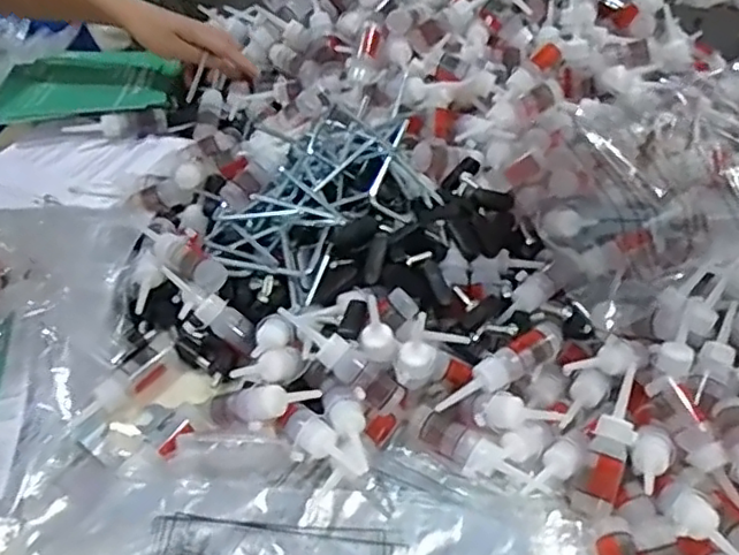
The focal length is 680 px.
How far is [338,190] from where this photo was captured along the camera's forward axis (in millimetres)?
635

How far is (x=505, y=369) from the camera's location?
513 millimetres

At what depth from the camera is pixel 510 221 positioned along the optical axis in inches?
24.92

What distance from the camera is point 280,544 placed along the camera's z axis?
47.0 cm

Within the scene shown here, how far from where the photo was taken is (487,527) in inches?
18.39

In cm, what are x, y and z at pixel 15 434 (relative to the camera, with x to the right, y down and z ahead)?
(-26.5, 11.8, 51.2)

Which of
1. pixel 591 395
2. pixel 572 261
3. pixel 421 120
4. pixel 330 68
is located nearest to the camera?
pixel 591 395

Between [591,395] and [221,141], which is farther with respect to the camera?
[221,141]

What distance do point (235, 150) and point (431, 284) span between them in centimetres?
25.7

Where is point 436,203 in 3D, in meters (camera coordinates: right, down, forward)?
(0.060, -0.066, 0.607)

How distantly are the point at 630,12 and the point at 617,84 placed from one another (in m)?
0.111

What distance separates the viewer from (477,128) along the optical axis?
0.676m

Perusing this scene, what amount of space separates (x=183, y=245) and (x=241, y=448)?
0.593ft

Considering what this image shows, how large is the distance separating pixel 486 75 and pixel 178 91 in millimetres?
373

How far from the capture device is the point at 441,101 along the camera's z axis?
2.292ft

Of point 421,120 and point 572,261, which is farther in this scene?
point 421,120

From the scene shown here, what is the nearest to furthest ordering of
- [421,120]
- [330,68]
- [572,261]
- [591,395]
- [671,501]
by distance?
1. [671,501]
2. [591,395]
3. [572,261]
4. [421,120]
5. [330,68]

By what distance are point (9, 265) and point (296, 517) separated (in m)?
0.341

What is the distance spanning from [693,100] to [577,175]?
158 millimetres

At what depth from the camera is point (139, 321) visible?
58.7 centimetres

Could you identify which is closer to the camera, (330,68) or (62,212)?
(62,212)

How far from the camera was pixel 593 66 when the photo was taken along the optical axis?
2.383 ft

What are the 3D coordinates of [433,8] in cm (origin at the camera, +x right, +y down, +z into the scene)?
(7.2, -30.1, 76.5)
